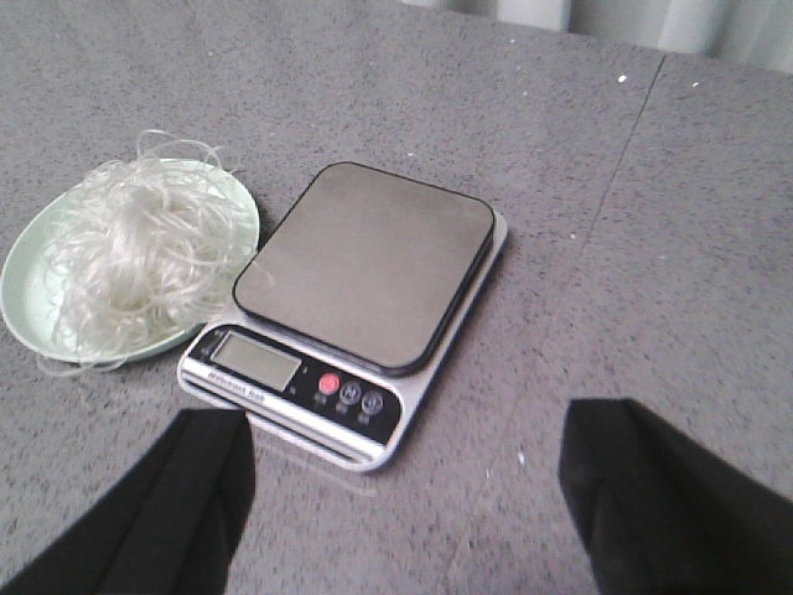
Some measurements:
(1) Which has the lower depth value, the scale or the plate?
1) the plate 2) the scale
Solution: 2
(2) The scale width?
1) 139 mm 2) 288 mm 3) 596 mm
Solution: 1
